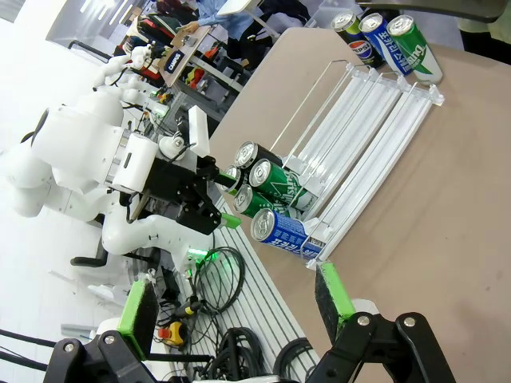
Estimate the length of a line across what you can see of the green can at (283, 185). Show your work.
Physical size ≈ 5.5 cm
Edges: (277, 198), (290, 171)
Apparent size = √((290 − 277)² + (198 − 171)²) = 30 px
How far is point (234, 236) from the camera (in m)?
0.976
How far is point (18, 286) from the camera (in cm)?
213.7
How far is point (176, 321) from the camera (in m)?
1.005
